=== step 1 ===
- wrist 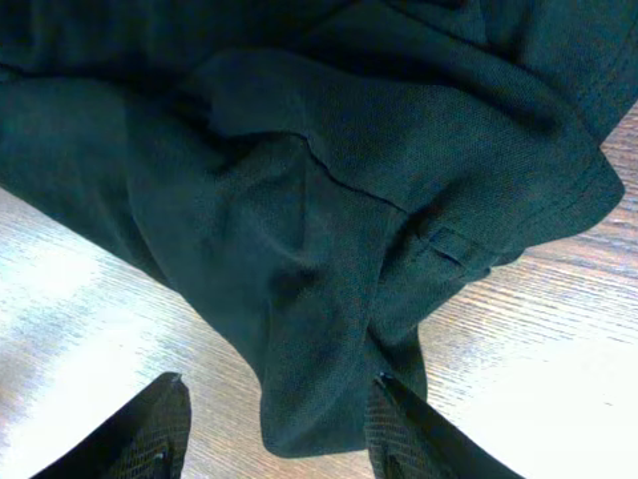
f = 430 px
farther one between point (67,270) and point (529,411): point (67,270)
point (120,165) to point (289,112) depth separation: 4.5cm
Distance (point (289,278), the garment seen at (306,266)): 1.2cm
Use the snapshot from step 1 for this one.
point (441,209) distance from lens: 16.6cm
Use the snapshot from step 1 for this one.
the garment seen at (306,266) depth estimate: 19.0cm
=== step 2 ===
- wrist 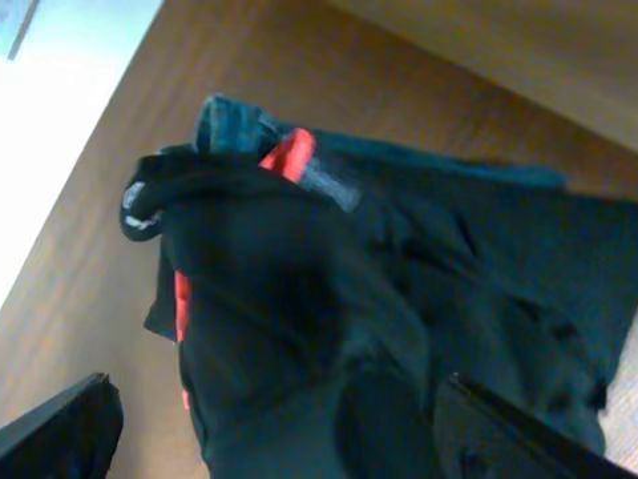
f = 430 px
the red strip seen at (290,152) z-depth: 25.2cm
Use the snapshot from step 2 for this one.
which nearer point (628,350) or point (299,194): point (299,194)
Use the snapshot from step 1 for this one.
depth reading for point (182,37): 21.1cm
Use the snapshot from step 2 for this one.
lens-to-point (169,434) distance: 45.9cm
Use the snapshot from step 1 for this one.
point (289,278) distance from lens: 19.8cm
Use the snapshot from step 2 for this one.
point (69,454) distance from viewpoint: 7.2cm
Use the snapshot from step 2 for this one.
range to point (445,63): 38.3cm
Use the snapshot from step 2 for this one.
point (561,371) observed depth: 25.2cm
